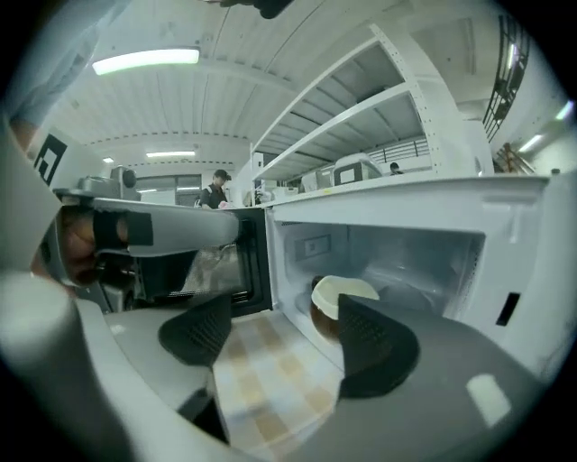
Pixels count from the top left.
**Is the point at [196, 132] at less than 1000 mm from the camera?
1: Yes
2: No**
2

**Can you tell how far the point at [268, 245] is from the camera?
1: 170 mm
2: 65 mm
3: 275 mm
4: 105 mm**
3

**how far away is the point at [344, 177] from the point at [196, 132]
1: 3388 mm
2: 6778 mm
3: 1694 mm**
1

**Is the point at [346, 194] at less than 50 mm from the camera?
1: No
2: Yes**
1

